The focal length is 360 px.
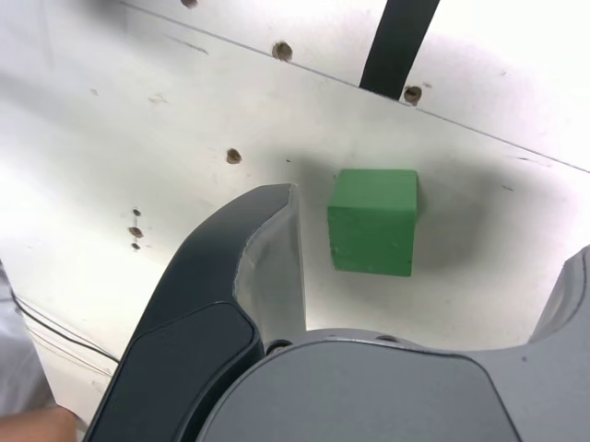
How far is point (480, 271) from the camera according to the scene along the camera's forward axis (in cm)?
21.2

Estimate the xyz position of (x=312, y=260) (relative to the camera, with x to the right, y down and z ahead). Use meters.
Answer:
(0.014, 0.026, 0.243)

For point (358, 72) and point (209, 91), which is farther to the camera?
point (209, 91)

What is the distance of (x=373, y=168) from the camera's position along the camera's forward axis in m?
0.193

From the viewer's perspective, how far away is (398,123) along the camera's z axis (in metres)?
0.175

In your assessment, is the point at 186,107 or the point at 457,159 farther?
the point at 186,107

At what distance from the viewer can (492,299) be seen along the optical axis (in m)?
0.222

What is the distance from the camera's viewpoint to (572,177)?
168mm

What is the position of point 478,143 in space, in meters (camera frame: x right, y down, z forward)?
(0.089, -0.037, 0.170)

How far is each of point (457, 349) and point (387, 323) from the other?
0.173 ft

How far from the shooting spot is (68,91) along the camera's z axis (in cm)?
21.8

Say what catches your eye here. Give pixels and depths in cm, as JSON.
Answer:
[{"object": "green cube", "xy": [373, 223], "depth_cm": 16.5}, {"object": "narrow black strip", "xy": [396, 46], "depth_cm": 15.6}]

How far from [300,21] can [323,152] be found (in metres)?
0.064

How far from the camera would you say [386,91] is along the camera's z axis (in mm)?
168

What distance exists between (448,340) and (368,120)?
171mm

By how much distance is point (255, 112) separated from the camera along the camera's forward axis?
0.193 meters

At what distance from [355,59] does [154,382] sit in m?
0.153

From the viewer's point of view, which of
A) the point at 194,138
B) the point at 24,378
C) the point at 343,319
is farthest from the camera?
the point at 24,378
